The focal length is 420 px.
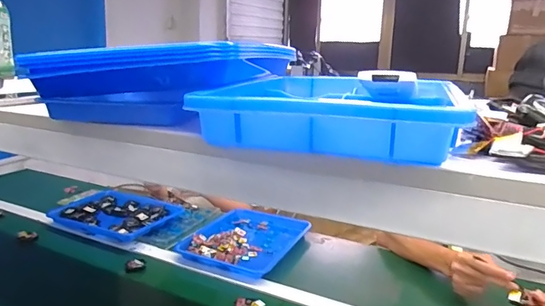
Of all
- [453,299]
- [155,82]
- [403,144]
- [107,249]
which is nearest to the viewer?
[403,144]

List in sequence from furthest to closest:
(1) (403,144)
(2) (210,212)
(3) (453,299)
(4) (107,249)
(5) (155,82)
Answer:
1. (2) (210,212)
2. (4) (107,249)
3. (3) (453,299)
4. (5) (155,82)
5. (1) (403,144)

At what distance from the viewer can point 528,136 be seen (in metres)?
0.32

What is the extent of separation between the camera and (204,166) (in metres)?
0.38

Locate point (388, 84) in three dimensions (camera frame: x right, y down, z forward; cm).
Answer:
(10.8, -6.5, 40.3)

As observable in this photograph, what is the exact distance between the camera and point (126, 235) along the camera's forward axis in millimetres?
1041

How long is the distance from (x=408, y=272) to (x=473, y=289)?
0.646 feet

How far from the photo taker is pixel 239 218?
3.902 ft

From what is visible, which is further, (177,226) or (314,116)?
(177,226)

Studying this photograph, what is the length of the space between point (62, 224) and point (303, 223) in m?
0.65

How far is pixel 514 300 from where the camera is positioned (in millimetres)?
798

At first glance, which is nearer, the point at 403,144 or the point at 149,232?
the point at 403,144

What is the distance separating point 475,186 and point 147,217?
3.135 feet

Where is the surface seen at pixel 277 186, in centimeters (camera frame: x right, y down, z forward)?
(0.4, 2.8, 36.1)

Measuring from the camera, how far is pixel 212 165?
0.38 meters

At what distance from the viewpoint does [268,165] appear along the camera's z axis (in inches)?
14.05

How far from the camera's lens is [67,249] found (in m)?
1.02

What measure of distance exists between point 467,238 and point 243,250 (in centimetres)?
74.1

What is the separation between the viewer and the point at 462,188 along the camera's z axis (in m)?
0.30

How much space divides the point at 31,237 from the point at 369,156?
3.314 ft

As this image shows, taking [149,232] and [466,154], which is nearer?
[466,154]

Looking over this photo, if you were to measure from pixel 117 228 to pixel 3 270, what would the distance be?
25.54 inches

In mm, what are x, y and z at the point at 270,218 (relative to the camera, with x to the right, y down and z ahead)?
(-6, 182, 1190)
